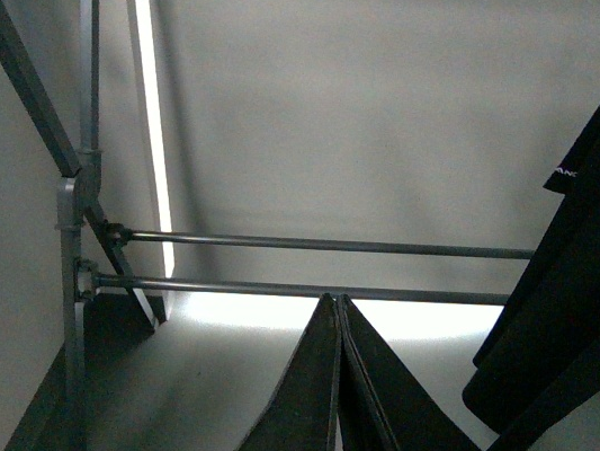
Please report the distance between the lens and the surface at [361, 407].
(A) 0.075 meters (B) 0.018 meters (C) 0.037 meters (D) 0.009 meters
A
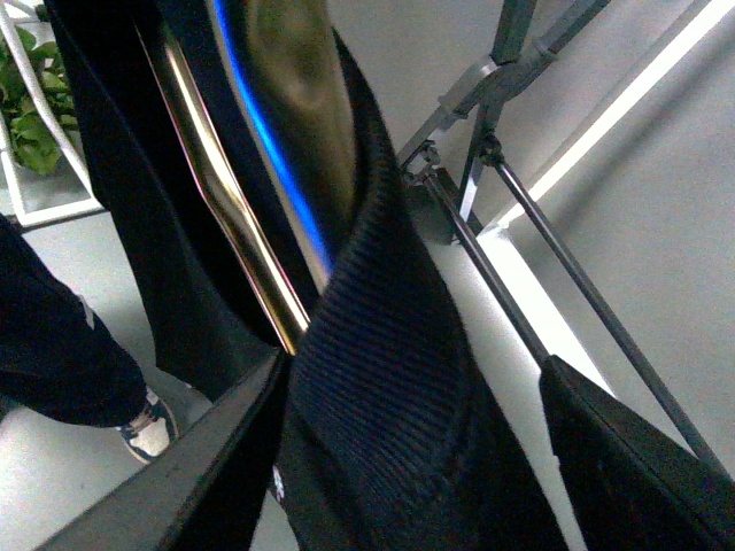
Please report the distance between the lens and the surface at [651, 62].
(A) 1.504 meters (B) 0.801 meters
B
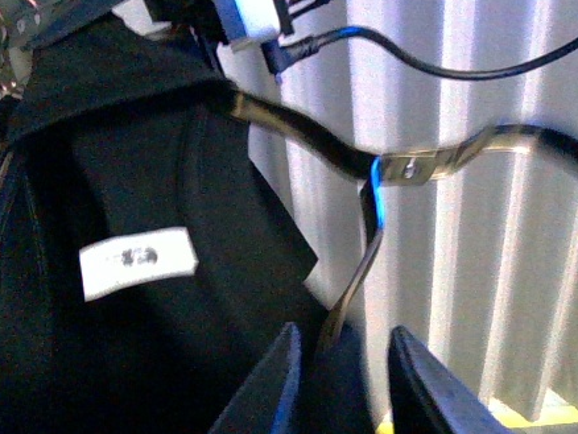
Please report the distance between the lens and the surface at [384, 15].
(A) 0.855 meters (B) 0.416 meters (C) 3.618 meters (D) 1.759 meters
A
